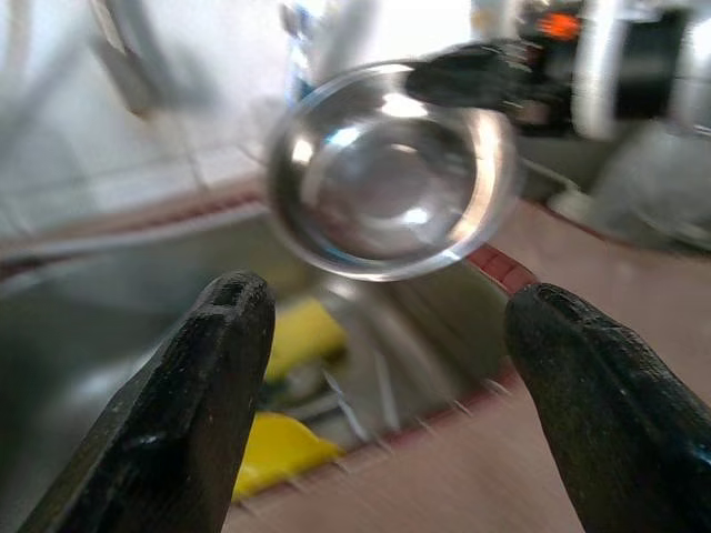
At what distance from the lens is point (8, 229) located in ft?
1.530

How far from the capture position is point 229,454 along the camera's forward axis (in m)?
0.073

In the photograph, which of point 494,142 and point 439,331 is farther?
point 439,331

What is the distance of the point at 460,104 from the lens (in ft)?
0.768

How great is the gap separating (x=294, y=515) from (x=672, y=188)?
22.66 inches

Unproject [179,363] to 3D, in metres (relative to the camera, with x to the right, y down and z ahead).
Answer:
(-0.026, 0.014, 0.066)

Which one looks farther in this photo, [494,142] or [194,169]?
[194,169]

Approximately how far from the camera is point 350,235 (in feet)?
0.867

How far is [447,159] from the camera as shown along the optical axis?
26.2 cm

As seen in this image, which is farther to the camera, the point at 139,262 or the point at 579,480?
the point at 139,262

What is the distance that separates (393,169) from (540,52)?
98 millimetres

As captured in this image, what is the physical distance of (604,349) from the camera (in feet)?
0.234

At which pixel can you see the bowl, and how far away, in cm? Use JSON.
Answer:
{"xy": [383, 168], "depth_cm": 27.1}

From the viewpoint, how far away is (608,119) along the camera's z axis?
0.208 meters

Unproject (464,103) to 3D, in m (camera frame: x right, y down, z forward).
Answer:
(0.057, -0.086, 0.232)

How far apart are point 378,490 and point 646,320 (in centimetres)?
16.7

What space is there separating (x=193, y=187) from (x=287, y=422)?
1.013 feet

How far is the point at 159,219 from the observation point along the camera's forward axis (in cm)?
45.3
